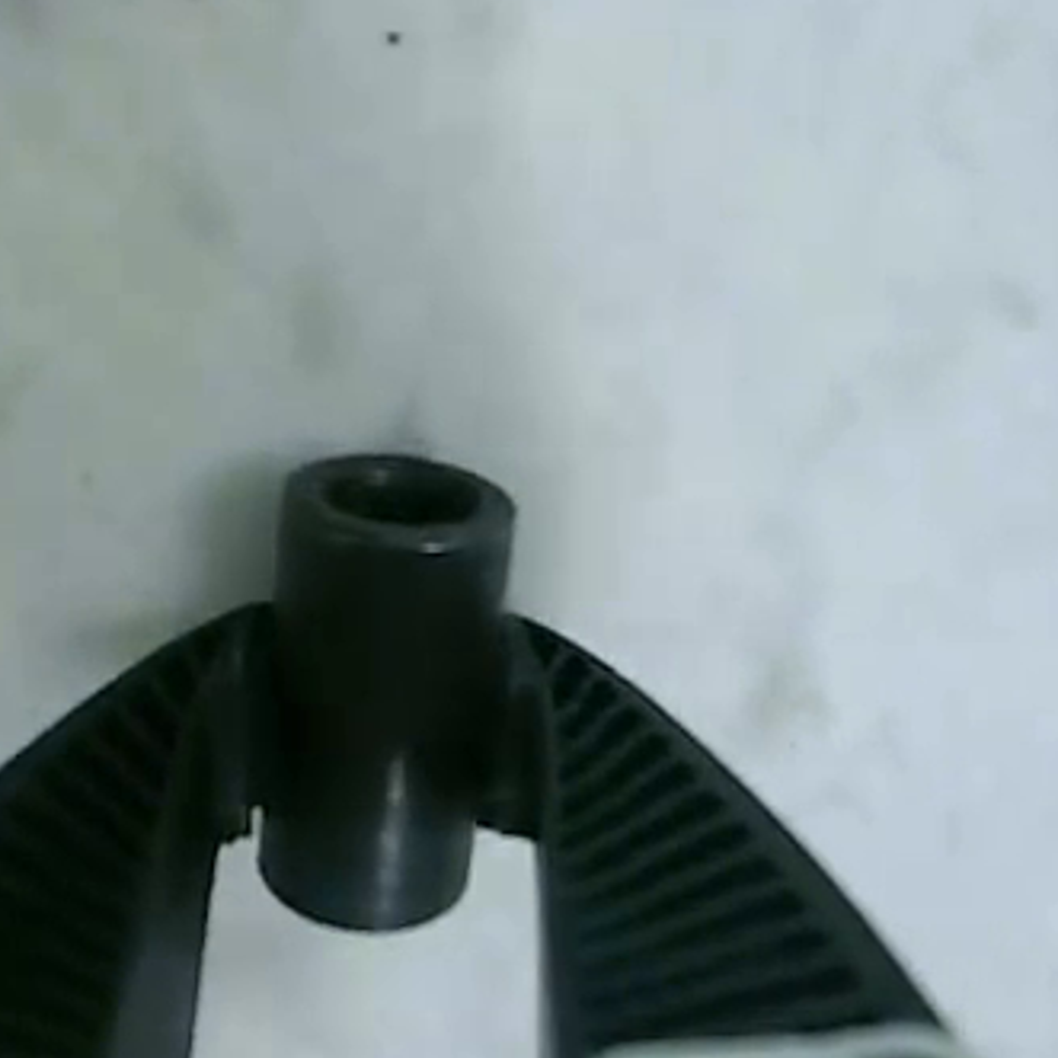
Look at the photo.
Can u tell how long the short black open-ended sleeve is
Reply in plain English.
The maximum extent of the short black open-ended sleeve is roughly 3.8 centimeters.
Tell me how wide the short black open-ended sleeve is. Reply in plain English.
The short black open-ended sleeve is roughly 1.8 centimeters across.
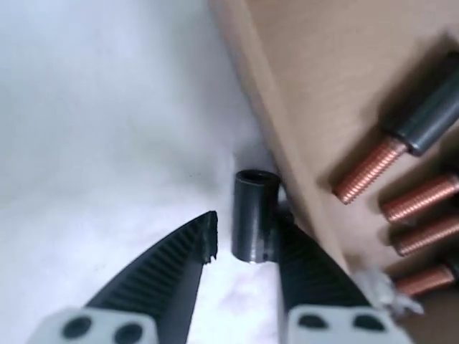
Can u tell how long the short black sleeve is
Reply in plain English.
The maximum extent of the short black sleeve is roughly 3.3 centimeters.
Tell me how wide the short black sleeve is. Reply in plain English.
The short black sleeve is roughly 1.6 centimeters across.
